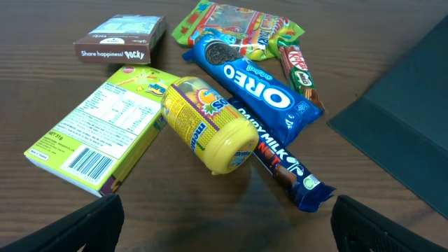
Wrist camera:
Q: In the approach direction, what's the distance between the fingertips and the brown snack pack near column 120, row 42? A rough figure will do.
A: 7 in.
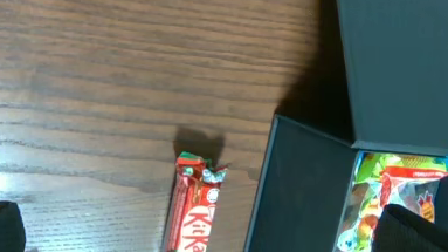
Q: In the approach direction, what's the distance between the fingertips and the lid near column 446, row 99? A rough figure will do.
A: 6 in.
